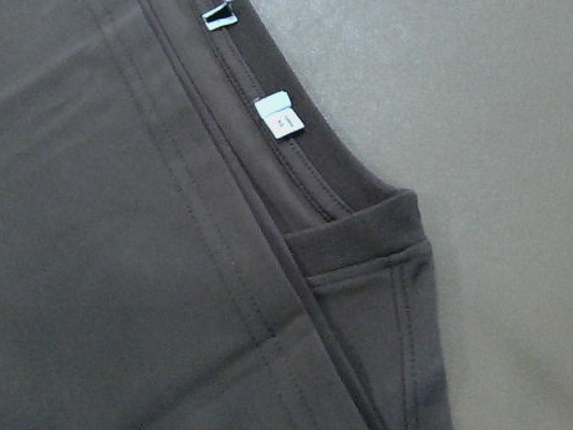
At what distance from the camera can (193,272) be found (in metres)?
0.209

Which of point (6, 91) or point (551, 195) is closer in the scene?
point (551, 195)

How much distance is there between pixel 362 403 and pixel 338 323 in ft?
0.087

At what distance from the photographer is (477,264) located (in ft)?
0.645

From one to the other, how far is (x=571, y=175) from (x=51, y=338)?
19.5cm

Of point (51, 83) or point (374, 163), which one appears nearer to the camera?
point (374, 163)

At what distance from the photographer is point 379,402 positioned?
0.185 meters

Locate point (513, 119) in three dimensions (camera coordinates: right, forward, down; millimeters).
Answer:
(84, 211, -35)

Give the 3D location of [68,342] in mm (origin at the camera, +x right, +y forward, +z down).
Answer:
(-78, 209, 46)

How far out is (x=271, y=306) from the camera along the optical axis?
0.200 metres

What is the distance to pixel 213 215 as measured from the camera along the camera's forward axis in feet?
0.704

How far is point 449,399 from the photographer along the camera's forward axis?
0.607ft

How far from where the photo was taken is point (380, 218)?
200 millimetres

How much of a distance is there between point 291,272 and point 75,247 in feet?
0.277

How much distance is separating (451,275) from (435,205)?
2.6 cm

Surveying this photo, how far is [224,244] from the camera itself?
0.210 meters

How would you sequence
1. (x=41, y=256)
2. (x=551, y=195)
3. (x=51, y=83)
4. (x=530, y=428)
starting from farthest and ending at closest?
(x=51, y=83) → (x=41, y=256) → (x=551, y=195) → (x=530, y=428)

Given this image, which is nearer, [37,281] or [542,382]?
[542,382]

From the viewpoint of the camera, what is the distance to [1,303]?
8.60 inches

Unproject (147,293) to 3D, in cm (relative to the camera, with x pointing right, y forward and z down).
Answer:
(-5.1, 21.0, 2.9)

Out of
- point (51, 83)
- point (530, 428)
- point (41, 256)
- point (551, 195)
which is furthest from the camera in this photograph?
point (51, 83)

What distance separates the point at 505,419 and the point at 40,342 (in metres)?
0.162

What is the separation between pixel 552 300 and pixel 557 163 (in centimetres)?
4.9
